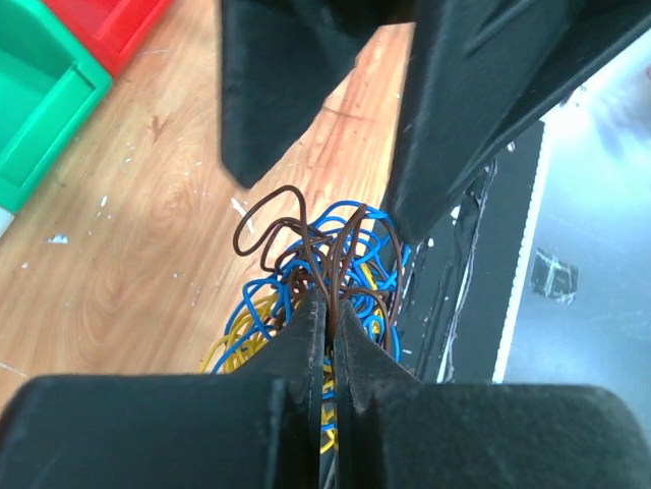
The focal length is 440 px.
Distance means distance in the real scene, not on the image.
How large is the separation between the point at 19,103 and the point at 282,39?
0.313 metres

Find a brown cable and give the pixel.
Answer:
(297, 241)

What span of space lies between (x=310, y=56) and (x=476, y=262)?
341mm

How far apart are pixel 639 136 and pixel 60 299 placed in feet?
2.120

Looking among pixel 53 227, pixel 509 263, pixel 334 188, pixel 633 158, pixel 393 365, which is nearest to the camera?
pixel 393 365

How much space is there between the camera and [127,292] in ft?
1.084

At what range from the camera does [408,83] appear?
0.075 meters

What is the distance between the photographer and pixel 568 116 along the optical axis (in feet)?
1.665

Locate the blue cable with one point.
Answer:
(377, 214)

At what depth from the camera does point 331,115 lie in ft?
1.360

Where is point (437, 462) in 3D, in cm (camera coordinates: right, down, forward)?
(0.8, 1.5, 3.1)

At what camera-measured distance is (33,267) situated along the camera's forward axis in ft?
1.035

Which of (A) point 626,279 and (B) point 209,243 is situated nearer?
(B) point 209,243

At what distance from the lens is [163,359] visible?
0.328 m

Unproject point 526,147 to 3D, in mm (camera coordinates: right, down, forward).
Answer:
(219, -106, 475)

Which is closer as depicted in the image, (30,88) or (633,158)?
(30,88)

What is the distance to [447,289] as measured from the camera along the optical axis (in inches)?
16.18

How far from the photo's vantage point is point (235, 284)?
35.5 centimetres

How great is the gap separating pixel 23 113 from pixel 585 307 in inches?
21.31
